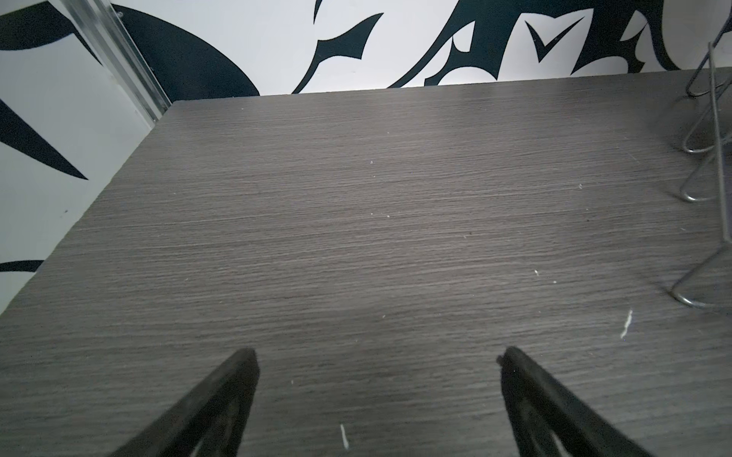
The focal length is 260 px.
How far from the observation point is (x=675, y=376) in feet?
0.48

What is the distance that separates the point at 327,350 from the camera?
16.0cm

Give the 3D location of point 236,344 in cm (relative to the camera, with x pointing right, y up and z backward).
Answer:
(-8.8, -7.5, -16.3)

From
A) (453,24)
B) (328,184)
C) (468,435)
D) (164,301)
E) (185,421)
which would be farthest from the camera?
(453,24)

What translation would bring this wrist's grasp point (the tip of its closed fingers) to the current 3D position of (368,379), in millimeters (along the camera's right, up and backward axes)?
(-3, -37, -55)

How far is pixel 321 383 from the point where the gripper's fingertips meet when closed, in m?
0.07

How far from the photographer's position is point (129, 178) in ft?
0.88

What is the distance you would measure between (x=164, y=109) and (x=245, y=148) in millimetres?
223

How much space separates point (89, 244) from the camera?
218 mm

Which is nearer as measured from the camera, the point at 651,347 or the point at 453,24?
the point at 651,347

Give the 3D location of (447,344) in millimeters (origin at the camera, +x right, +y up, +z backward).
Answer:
(45, -73, -160)

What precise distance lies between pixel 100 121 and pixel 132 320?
30.3cm

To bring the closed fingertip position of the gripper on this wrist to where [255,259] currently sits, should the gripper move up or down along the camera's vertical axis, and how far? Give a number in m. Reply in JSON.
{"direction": "up", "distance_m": 0.022}

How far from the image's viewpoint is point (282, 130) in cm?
31.8

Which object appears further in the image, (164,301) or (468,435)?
(164,301)

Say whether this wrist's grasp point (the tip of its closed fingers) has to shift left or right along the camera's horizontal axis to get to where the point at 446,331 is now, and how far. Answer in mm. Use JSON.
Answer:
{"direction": "right", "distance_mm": 47}

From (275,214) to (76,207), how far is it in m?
0.27

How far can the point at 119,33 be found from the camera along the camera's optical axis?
33.1cm

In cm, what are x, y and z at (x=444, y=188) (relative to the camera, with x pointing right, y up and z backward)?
(6.7, 2.8, -24.6)

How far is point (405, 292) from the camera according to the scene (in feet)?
0.60

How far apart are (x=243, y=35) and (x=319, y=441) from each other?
1.442ft

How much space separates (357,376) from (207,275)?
0.436ft

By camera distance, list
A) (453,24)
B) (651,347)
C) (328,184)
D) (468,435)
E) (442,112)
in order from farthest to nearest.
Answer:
(453,24) → (442,112) → (328,184) → (651,347) → (468,435)

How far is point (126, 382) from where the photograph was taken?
15.2cm

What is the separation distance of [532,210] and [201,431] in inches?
9.88

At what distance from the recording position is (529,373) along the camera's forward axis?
0.08 metres

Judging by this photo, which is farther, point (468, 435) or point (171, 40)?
point (171, 40)
